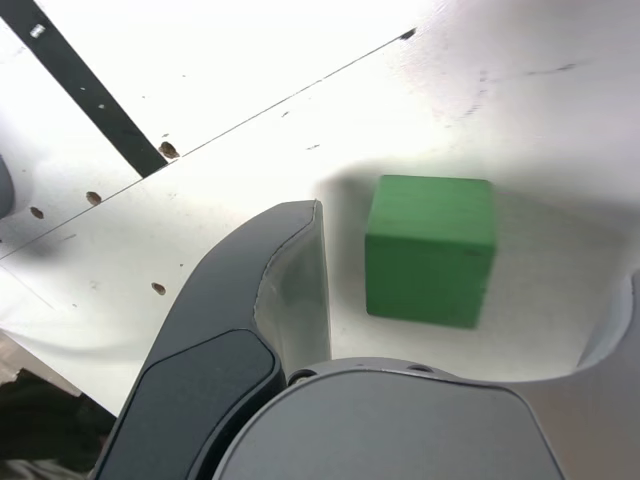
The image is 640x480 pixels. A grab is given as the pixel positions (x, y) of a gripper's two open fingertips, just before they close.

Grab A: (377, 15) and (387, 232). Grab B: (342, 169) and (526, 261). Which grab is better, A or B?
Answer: B

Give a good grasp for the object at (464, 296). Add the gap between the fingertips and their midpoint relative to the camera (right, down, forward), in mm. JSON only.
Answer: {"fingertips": [[348, 226], [514, 239]], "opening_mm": 62, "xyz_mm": [43, -3, 151]}

